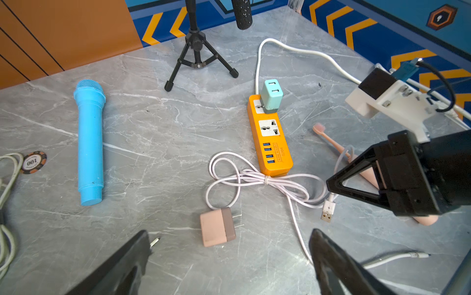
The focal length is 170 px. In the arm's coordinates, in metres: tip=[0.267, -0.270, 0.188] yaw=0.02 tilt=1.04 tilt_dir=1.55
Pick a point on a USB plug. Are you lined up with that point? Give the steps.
USB plug: pixel (328, 211)
Where the gripper would land if lowered vertically: (222, 249)
Offset right in the picture: about 0.153 m
Offset up in the picture: about 0.043 m
Picture right, in the arm's axes = (cos(yaw), sin(yaw)) = (cos(0.02), sin(0.02)) = (1.000, 0.020)
Picture up, in the arm's axes = (-sin(yaw), cos(yaw)) = (-0.020, 1.000)
Move = offset right * picture right + offset up * picture up = 0.153 * (1.000, 0.020) + 0.043 * (-0.020, 1.000) = (0.152, 0.046) m
New position = tip + move = (0.267, -0.270) + (0.152, 0.046) = (0.419, -0.224) m
Length of the move = sqrt(0.152^2 + 0.046^2) = 0.159 m
Lined up (within 0.02 m)? 0.159 >= 0.02, so no
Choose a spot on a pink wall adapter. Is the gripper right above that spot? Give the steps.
Pink wall adapter: pixel (216, 228)
Where the gripper would land if lowered vertically: (222, 249)
Offset right in the picture: about -0.010 m
Offset up in the picture: about 0.022 m
Picture right, in the arm's axes = (cos(yaw), sin(yaw)) = (cos(0.02), sin(0.02)) = (1.000, 0.020)
Picture up, in the arm's axes = (-sin(yaw), cos(yaw)) = (-0.020, 1.000)
Move = offset right * picture right + offset up * picture up = -0.010 * (1.000, 0.020) + 0.022 * (-0.020, 1.000) = (-0.010, 0.022) m
New position = tip + move = (0.267, -0.270) + (-0.010, 0.022) = (0.257, -0.248) m
Length of the move = sqrt((-0.010)^2 + 0.022^2) = 0.024 m
Lined up (within 0.02 m)? 0.024 >= 0.02, so no
